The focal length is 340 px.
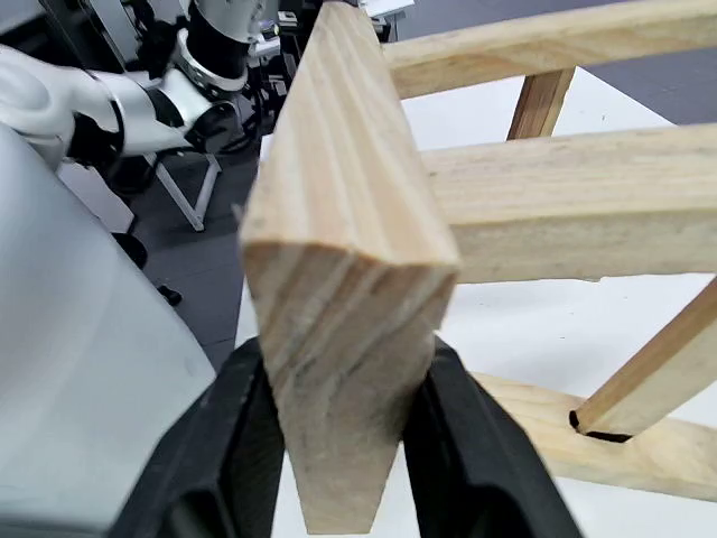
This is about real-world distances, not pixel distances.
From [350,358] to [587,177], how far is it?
0.07m

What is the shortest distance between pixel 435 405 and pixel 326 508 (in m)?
0.07

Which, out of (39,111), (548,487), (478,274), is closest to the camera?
(548,487)

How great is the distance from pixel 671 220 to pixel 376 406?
0.07 m

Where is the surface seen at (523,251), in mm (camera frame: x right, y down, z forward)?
(38, -10, 75)

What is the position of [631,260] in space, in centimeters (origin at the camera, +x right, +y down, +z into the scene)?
(6.3, -0.8, 7.7)

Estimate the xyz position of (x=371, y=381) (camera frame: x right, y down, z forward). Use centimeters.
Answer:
(0.3, 1.6, 6.4)

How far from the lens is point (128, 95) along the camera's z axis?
0.33m

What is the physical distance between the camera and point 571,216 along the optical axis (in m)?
0.07

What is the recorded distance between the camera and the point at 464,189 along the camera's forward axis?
0.246ft

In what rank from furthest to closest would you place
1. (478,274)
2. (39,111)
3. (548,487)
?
(39,111) → (478,274) → (548,487)

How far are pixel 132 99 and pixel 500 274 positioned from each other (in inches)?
15.82

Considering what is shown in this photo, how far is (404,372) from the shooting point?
63 millimetres

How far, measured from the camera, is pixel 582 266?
79 mm

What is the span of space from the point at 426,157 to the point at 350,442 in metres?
0.07

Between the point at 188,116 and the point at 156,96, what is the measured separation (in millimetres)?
33

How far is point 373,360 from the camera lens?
2.39 inches

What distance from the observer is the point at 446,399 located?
0.06m

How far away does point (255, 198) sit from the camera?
5.8 cm

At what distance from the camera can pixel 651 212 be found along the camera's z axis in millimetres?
69

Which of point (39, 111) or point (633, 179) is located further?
point (39, 111)

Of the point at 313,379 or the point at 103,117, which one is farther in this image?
the point at 103,117

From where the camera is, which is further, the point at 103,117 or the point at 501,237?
the point at 103,117
